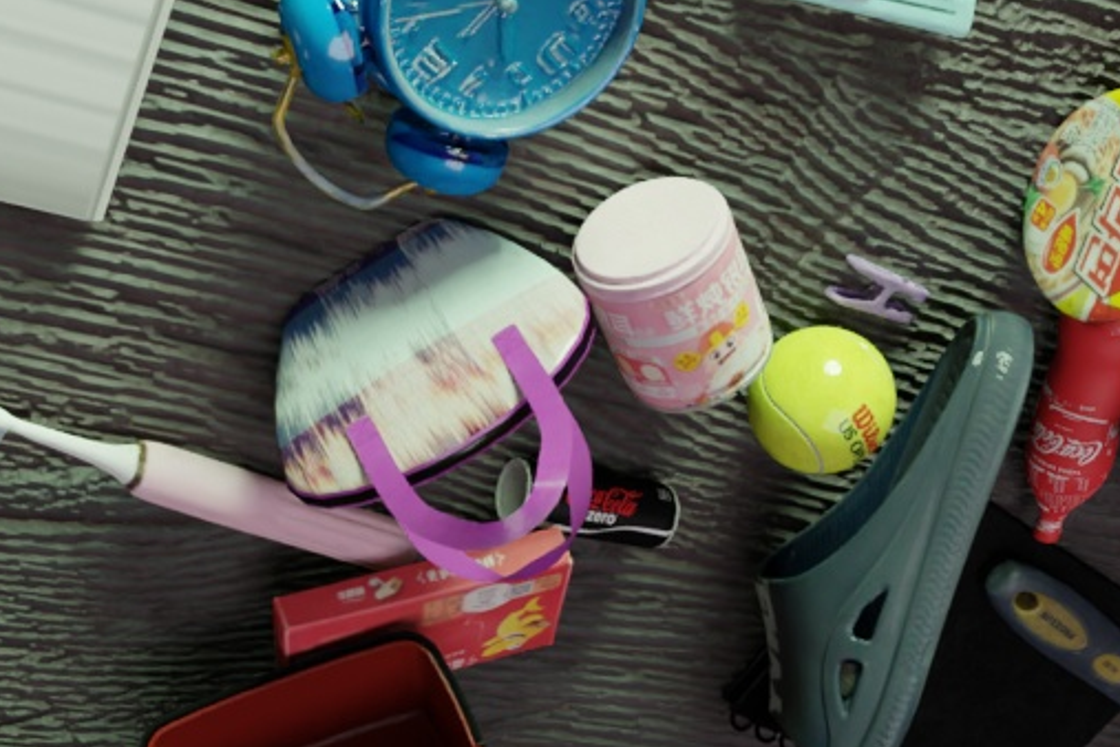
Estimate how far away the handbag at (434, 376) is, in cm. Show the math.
Edges: (456, 218), (456, 576)
Real size ≈ 13.9 cm
Size in pixels = 576 - 218 = 358 px
Focal length ≈ 2030 px
Depth = focal length · real size / size in pixels = 2030 · 13.9 / 358 = 78.8 cm
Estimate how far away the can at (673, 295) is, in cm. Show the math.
Edges: (629, 185), (721, 401)
Real size ≈ 9.8 cm
Size in pixels = √((721 - 629)² + (401 - 185)²) = 235 px
Depth = focal length · real size / size in pixels = 2030 · 9.8 / 235 = 84.7 cm
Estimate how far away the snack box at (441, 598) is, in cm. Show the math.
Edges: (278, 654), (571, 579)
Real size ≈ 13.7 cm
Size in pixels = √((571 - 278)² + (654 - 579)²) = 302 px
Depth = focal length · real size / size in pixels = 2030 · 13.7 / 302 = 92.1 cm
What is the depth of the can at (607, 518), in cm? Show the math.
Edges: (498, 480), (680, 520)
Real size ≈ 8.5 cm
Size in pixels = √((680 - 498)² + (520 - 480)²) = 186 px
Depth = focal length · real size / size in pixels = 2030 · 8.5 / 186 = 92.8 cm
